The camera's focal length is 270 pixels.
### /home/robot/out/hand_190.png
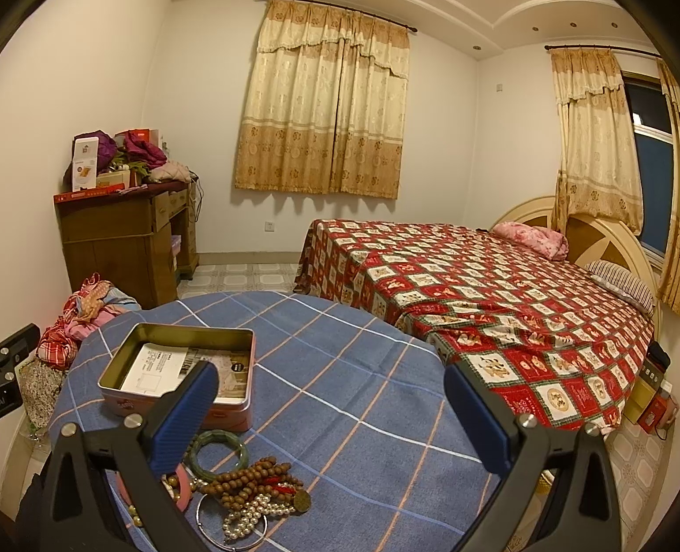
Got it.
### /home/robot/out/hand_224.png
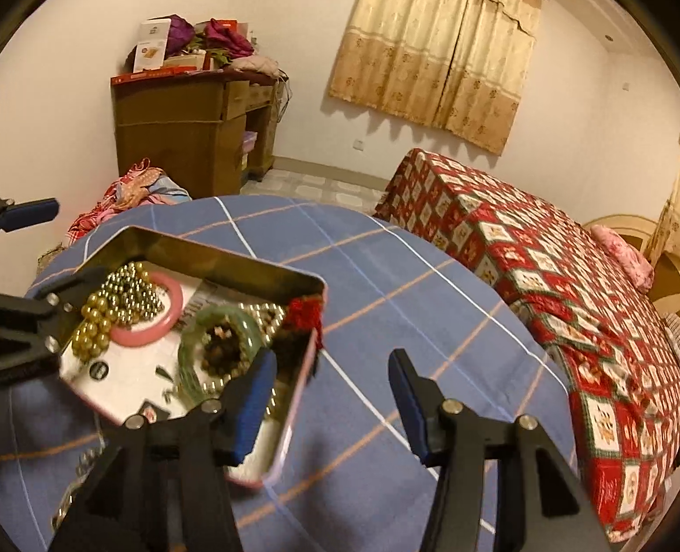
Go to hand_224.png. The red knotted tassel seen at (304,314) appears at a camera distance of 0.159 meters.
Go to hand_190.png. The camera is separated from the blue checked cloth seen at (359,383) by 0.369 meters.
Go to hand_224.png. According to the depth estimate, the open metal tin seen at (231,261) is 0.208 meters from the camera.
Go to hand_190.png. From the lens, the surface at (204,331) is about 0.369 meters away.
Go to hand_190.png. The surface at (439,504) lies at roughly 0.185 meters from the camera.
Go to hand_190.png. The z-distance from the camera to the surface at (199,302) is 0.499 meters.
